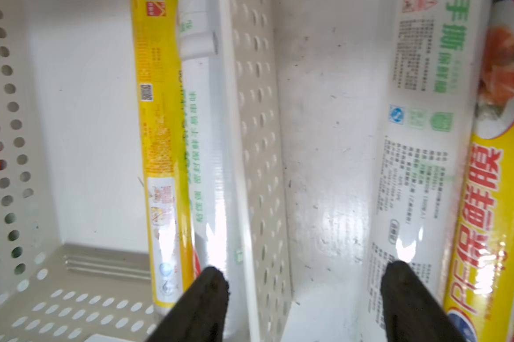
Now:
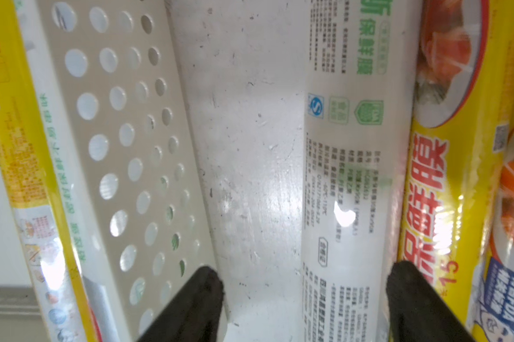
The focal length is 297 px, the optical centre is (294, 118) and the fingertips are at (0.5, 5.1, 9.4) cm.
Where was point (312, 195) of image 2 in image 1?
[387, 185]
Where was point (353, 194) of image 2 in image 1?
[423, 185]
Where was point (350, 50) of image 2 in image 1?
[429, 74]
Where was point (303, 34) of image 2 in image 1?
[380, 60]
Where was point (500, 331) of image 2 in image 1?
out of view
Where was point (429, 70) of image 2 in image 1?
[488, 94]
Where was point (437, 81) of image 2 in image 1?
[494, 102]
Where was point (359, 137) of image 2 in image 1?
[432, 140]
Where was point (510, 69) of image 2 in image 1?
out of view
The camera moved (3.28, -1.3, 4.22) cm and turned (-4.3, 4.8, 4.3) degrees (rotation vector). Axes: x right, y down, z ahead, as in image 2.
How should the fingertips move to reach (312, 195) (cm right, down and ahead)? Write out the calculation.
In image 1: (387, 185)
Lens distortion: small
Corrected for the turn = (387, 185) rotated by (4.3, -4.8, -4.3) degrees = (363, 155)
Shift in x = 363 − 312 = 51 px
Pixels from centre = 363 − 294 = 69 px
Depth = (focal length × move right − pixels from centre × move ahead) ÷ shift = (297 × 3.28 − 69 × 4.22) ÷ 51 = (974.16 − 291.18) ÷ 51 = 682.98 ÷ 51 = 13.4 cm
Right of the camera ≈ 0.8 cm
Down from the camera ≈ 3.3 cm
Offset = (right, down, depth) − fingertips = (0.8, 3.3, 13.4) − (0.5, 5.1, 9.4) = (0.3, -1.8, 4.0) cm
Between the fingers? no
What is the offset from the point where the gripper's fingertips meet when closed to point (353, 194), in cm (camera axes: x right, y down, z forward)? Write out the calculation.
In image 1: (423, 185)
Lens distortion: small
Corrected for the turn = (423, 185) rotated by (4.3, -4.8, -4.3) degrees = (397, 152)
Shift in x = 397 − 353 = 44 px
Pixels from centre = 397 − 294 = 103 px
Depth = (focal length × move right − pixels from centre × move ahead) ÷ shift = (297 × 3.28 − 103 × 4.22) ÷ 44 = (974.16 − 434.66) ÷ 44 = 539.5 ÷ 44 = 12.3 cm
Right of the camera ≈ 2.4 cm
Down from the camera ≈ 2.9 cm
Offset = (right, down, depth) − fingertips = (2.4, 2.9, 12.3) − (0.5, 5.1, 9.4) = (1.9, -2.2, 2.9) cm
Between the fingers? no
